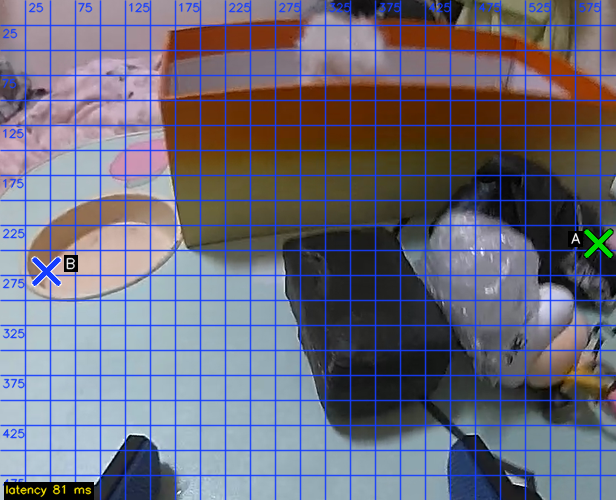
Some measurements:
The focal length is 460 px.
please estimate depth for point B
approx. 7.5 inches

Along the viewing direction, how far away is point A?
approx. 6.3 inches

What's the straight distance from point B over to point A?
approx. 9.6 inches

